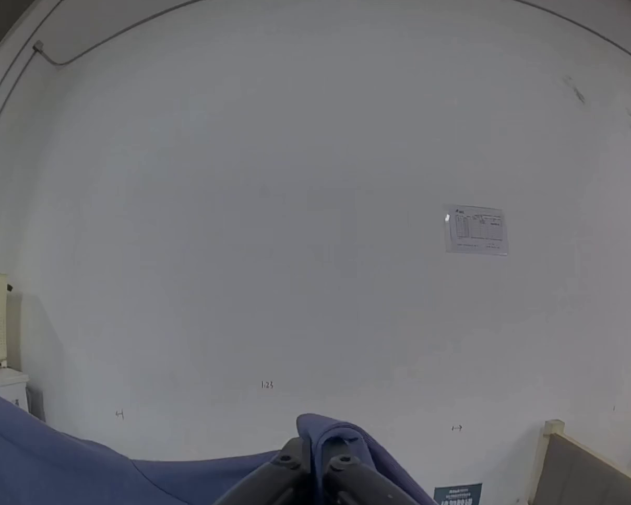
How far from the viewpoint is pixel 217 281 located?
0.95 meters

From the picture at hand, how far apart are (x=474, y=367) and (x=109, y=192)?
1.59 meters

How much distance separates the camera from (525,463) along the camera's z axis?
661 mm

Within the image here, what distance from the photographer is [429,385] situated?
2.591ft

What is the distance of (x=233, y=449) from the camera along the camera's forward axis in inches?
31.80

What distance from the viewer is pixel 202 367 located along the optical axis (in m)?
0.89

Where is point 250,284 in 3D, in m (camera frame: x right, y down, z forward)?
(-0.209, 0.099, 0.937)

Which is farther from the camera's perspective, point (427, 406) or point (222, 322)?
point (222, 322)

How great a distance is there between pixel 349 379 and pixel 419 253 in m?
0.45

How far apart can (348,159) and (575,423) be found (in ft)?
4.18

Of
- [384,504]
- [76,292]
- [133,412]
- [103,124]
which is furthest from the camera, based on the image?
[103,124]

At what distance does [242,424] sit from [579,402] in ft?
4.00

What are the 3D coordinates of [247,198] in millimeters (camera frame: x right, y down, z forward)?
(-233, -193, 1011)

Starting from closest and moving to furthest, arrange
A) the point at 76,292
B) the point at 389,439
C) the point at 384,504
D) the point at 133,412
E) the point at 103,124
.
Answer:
1. the point at 384,504
2. the point at 389,439
3. the point at 133,412
4. the point at 76,292
5. the point at 103,124

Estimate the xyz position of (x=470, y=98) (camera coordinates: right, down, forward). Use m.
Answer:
(0.604, -0.651, 1.007)

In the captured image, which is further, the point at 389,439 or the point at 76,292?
the point at 76,292

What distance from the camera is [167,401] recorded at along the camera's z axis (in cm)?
87.7

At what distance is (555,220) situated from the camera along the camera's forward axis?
2.817 ft

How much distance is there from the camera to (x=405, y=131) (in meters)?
1.00

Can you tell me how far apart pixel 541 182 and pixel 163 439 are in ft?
5.62

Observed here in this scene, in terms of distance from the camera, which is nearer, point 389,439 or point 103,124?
point 389,439

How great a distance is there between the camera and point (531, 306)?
80.3 cm

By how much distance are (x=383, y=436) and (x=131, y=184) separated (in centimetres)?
137.2
